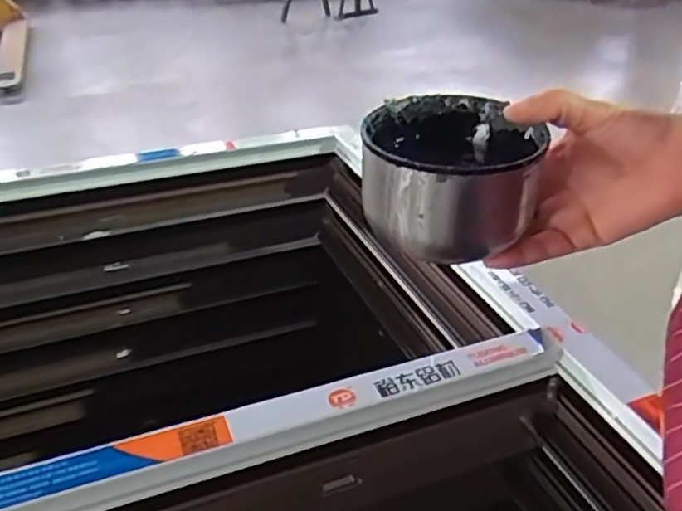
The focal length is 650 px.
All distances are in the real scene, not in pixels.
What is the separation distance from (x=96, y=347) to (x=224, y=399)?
0.189 m

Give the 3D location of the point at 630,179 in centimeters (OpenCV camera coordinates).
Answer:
(17.1, -4.5, 38.7)

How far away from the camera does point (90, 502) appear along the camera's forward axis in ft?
1.172

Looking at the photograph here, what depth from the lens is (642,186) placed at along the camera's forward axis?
1.255 ft

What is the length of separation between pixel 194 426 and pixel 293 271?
506mm

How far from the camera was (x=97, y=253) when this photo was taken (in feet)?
2.512

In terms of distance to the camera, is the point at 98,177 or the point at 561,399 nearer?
the point at 561,399

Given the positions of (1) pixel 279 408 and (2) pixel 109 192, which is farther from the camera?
(2) pixel 109 192

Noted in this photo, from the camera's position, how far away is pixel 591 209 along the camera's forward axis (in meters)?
0.393

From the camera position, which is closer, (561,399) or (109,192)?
(561,399)

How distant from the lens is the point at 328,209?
34.22 inches

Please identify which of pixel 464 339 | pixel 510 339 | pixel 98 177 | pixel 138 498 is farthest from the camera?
pixel 98 177

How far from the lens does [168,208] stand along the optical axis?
77.1cm

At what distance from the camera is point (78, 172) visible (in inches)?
27.73

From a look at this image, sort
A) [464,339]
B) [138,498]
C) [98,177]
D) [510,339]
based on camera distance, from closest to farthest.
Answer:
[138,498], [510,339], [464,339], [98,177]

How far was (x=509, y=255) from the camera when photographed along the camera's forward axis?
0.378 metres

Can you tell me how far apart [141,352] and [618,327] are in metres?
0.605

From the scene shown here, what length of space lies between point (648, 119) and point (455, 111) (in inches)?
4.35

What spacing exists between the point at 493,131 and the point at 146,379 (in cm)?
63.1

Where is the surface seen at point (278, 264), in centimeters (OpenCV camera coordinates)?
(-8.3, 1.2, 86.9)

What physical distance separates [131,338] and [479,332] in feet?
1.634

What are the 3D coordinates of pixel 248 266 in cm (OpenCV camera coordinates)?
(-12.0, 1.5, 85.3)

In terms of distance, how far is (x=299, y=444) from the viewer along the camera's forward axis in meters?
0.396
